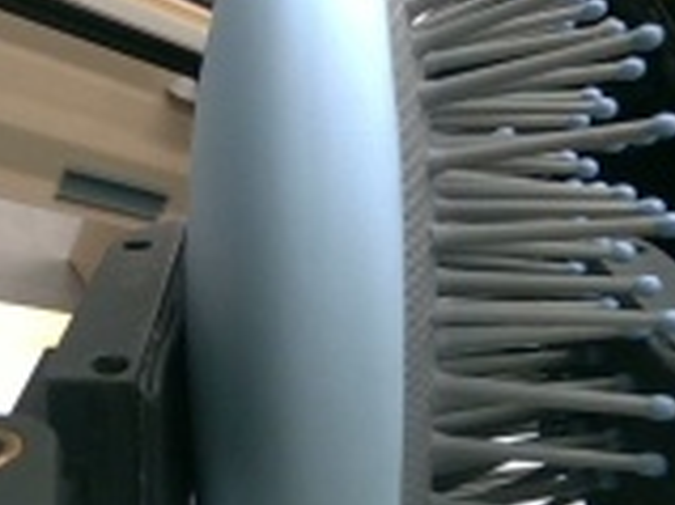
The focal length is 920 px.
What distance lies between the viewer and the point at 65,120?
5.024 feet

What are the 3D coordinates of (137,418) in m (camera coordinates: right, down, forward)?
(-0.017, 0.014, 0.078)

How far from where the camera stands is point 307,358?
2.86 inches

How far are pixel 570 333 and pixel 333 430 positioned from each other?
27mm

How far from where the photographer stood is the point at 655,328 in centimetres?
8.7

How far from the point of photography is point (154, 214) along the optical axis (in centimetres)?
171.7

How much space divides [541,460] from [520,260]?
0.063ft

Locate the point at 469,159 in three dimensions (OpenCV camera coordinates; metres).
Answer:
(0.013, -0.009, 0.093)

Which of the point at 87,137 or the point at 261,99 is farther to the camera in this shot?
the point at 87,137

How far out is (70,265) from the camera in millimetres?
2277

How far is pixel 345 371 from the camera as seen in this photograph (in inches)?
2.86

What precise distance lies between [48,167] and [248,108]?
1570mm

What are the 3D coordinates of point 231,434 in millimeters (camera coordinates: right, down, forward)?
(-9, 15, 76)

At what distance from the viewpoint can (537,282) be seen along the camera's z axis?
0.295 ft

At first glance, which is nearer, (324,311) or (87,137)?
(324,311)

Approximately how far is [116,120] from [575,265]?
155.7cm

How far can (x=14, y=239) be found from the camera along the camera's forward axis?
2266mm

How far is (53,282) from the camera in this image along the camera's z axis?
84.21 inches

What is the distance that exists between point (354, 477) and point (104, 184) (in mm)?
1622

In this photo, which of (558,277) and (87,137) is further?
(87,137)
